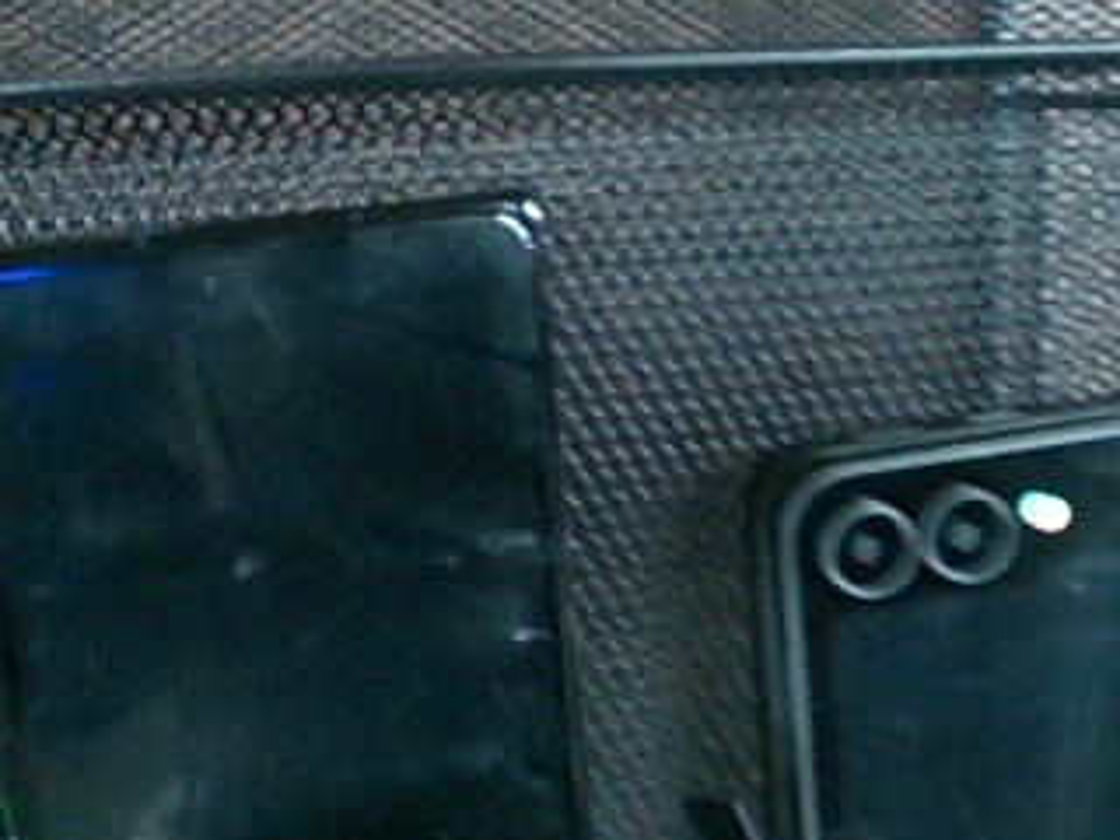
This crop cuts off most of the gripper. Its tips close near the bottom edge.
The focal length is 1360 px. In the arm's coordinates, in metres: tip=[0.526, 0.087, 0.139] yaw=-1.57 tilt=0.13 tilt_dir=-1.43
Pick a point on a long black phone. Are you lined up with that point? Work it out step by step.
Long black phone: at (278, 666)
Going straight down, the gripper lands at: (277, 791)
Gap right in the image ≈ 0.001 m
Gap up in the image ≈ 0.017 m
Image right, in the arm's axes = (cos(yaw), sin(yaw)) = (cos(-1.57), sin(-1.57)) = (0.001, -1.000)
Image up, in the arm's axes = (-sin(yaw), cos(yaw)) = (1.000, 0.001)
Move = gap right × image right + gap up × image up = 0.001 × (0.001, -1.000) + 0.017 × (1.000, 0.001) = (0.017, -0.001) m
New position = tip + move = (0.526, 0.087) + (0.017, -0.001) = (0.543, 0.086) m
Distance to move = √(0.017² + (-0.001)²) = 0.017 m
Lined up (within 0.02 m)? 0.017 < 0.02, so yes
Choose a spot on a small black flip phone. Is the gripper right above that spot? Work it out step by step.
Small black flip phone: at (1048, 701)
Going straight down, the gripper lands at: (277, 791)
Gap right in the image ≈ 0.101 m
Gap up in the image ≈ 0.009 m
Image right, in the arm's axes = (cos(yaw), sin(yaw)) = (cos(-1.57), sin(-1.57)) = (0.001, -1.000)
Image up, in the arm's axes = (-sin(yaw), cos(yaw)) = (1.000, 0.001)
Move = gap right × image right + gap up × image up = 0.101 × (0.001, -1.000) + 0.009 × (1.000, 0.001) = (0.009, -0.101) m
New position = tip + move = (0.526, 0.087) + (0.009, -0.101) = (0.535, -0.014) m
Distance to move = √(0.009² + (-0.101)²) = 0.101 m
Lined up (within 0.02 m)? 0.101 ≥ 0.02, so no
